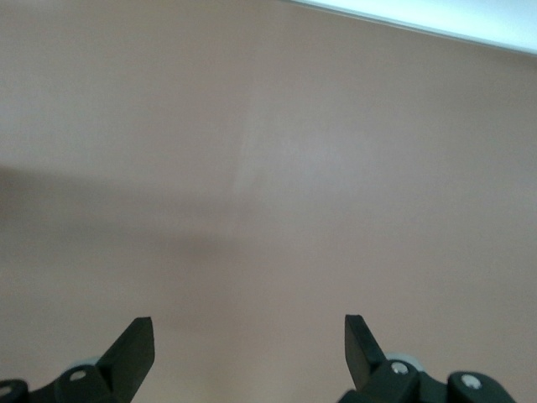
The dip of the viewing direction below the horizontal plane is 85 degrees.
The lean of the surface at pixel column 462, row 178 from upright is 90 degrees.
